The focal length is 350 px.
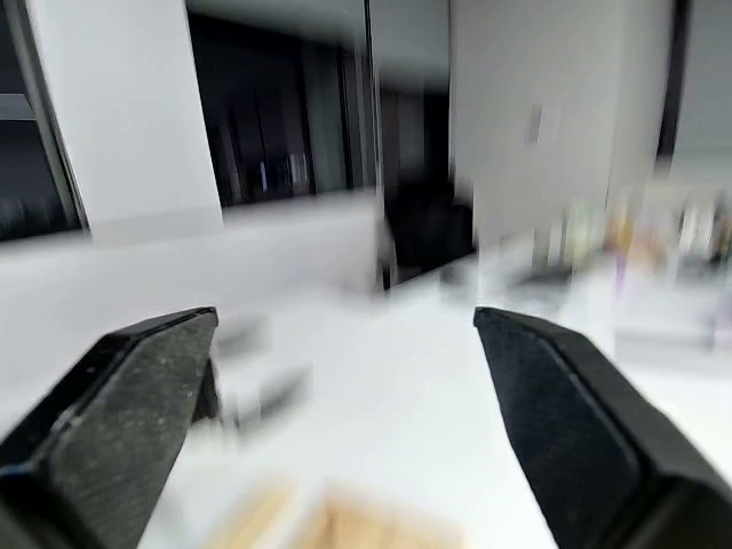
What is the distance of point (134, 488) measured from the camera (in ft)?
0.21

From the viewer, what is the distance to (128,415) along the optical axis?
2.47 inches

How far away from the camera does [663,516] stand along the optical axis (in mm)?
46

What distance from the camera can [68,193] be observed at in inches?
44.05

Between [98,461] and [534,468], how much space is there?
0.08 m

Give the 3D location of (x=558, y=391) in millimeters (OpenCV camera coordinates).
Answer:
(37, 18, 65)

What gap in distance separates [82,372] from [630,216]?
4.055 feet

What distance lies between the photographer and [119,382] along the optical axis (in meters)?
0.06

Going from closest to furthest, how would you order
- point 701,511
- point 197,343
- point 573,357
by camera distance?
point 701,511, point 573,357, point 197,343

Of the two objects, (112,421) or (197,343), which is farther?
(197,343)

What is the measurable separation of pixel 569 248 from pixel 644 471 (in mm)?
1154

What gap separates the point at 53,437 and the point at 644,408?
90mm

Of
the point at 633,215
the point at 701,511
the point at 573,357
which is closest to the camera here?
the point at 701,511

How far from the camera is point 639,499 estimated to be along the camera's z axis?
0.05 m

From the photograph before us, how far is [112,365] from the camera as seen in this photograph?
0.06m

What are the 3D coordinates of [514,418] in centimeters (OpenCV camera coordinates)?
(3.5, 2.8, 7.9)

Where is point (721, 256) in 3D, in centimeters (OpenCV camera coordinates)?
(100.9, -10.6, 95.6)

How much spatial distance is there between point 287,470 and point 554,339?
1.369 ft

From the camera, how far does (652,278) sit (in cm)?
88.6

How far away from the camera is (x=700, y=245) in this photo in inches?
40.93

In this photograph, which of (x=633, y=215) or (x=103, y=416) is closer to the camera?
(x=103, y=416)

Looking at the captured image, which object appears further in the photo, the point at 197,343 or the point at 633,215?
the point at 633,215
